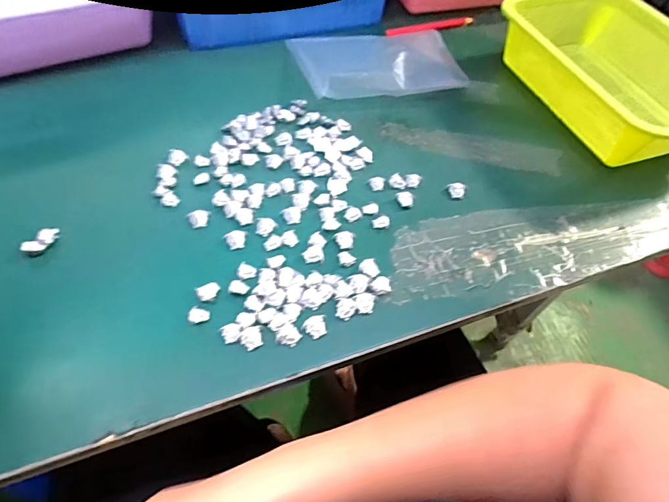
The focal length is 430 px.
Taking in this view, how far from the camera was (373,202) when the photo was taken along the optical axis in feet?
1.370

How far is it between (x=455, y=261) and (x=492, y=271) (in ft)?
0.108

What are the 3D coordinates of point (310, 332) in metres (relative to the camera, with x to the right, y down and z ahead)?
(-0.019, 0.063, 0.337)

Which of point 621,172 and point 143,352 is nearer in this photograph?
point 143,352

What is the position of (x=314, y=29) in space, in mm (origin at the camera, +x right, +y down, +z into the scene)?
(-27, -295, 577)

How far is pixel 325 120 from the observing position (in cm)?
47.9

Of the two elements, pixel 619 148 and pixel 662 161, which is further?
pixel 662 161

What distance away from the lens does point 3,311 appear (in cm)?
33.8

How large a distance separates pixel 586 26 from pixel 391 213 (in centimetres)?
41.2

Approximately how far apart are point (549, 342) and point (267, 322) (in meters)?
1.039

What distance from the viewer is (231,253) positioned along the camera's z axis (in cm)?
37.5

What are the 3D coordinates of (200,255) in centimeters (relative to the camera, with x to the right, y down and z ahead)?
(-11.6, 0.4, 37.2)

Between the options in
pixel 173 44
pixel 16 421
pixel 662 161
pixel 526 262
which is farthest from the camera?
pixel 173 44

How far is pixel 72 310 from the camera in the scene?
34.1 centimetres

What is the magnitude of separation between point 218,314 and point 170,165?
17.6 cm

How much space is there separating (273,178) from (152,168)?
0.121m

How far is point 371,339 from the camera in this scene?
0.342 metres

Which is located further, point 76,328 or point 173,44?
point 173,44

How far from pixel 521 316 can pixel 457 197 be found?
701 millimetres

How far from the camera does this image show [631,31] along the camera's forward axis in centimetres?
54.5

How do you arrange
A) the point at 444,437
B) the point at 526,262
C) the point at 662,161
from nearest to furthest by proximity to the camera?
1. the point at 444,437
2. the point at 526,262
3. the point at 662,161

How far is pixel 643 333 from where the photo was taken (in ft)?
4.064

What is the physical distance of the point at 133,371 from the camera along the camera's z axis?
31.6cm
